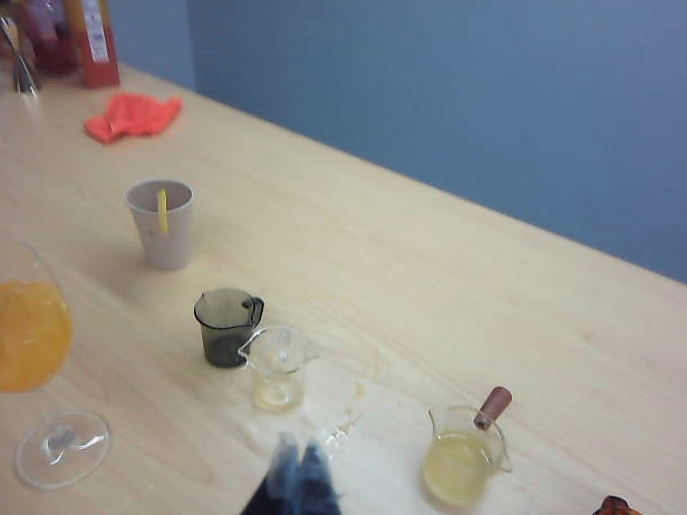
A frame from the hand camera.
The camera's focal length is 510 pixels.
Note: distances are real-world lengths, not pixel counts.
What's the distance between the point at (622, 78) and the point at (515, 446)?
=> 120.2 centimetres
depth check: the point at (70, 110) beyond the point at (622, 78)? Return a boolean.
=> False
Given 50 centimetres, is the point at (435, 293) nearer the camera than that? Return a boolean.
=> False
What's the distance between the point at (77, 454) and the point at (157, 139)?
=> 60.5 centimetres
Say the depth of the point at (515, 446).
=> 47.5 centimetres
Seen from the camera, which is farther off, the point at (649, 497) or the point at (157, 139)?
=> The point at (157, 139)
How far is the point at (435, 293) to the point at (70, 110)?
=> 77.3 centimetres
